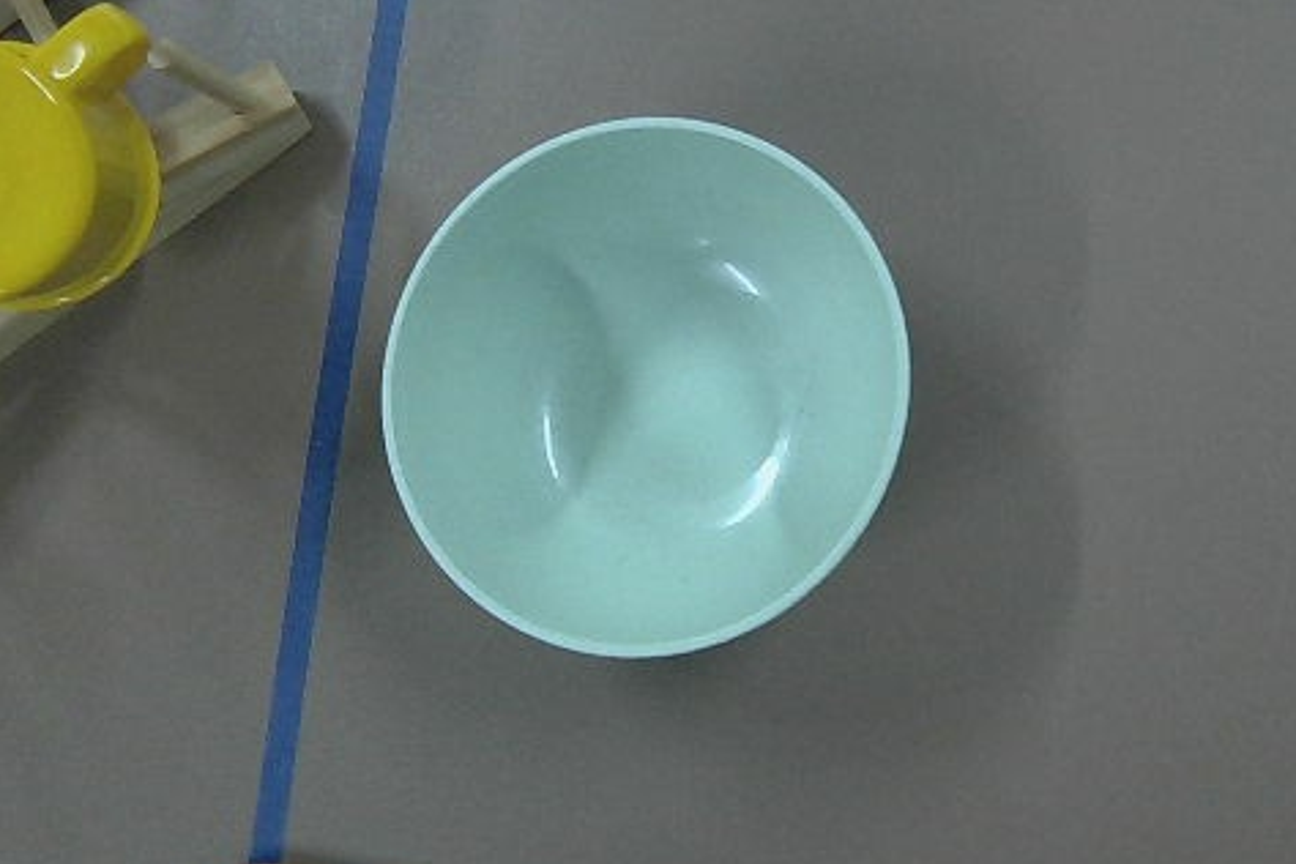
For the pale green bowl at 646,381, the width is 133 mm.
